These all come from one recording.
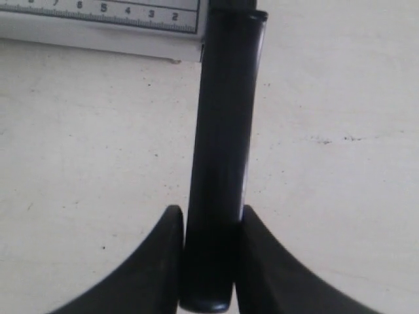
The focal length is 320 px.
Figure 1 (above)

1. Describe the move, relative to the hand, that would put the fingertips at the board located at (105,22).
left 4.5 centimetres; up 7.1 centimetres; forward 5.5 centimetres
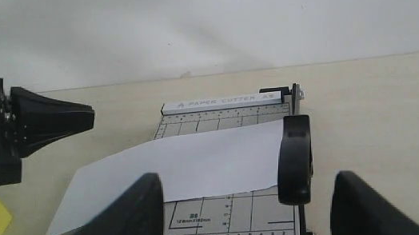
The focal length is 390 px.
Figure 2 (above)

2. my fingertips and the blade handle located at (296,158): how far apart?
10.8 centimetres
